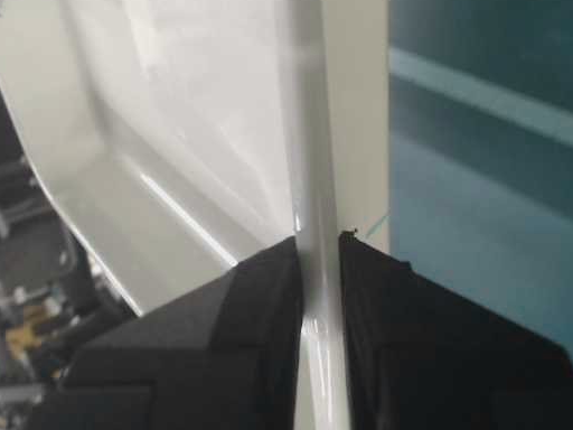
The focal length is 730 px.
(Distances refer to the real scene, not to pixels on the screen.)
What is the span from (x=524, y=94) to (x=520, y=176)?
35mm

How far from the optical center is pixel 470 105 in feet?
0.989

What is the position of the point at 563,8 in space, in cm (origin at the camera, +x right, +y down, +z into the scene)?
(9.5, -7.1, 24.9)

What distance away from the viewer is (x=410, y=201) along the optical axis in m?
0.357

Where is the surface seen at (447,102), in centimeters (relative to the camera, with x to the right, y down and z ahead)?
(6.9, -4.8, 31.2)

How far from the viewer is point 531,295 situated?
31.4 centimetres

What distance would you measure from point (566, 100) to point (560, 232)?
5.5 centimetres

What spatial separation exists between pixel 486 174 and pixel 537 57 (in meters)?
0.059

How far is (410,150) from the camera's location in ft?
1.129

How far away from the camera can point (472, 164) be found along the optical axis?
12.31 inches

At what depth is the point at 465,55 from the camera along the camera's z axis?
29.4cm

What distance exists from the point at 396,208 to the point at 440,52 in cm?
9.1

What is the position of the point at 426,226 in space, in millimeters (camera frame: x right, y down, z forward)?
(69, 6, 355)

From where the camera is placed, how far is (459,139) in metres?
0.314

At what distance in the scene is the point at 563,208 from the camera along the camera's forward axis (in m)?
0.282

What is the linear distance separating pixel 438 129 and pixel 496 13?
6.3 cm

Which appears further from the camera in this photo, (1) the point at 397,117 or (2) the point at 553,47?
(1) the point at 397,117

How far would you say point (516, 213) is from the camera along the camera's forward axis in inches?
11.93

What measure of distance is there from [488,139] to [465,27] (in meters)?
0.046
